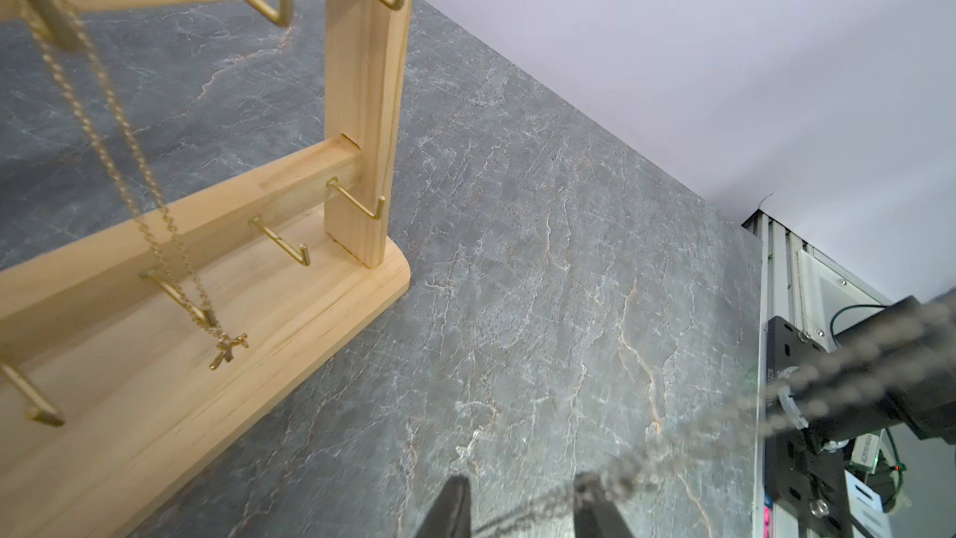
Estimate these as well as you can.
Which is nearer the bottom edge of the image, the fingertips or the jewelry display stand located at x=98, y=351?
The fingertips.

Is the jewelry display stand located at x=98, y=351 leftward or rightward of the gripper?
Left.

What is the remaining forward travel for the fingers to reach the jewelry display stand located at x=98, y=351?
0.082 metres.

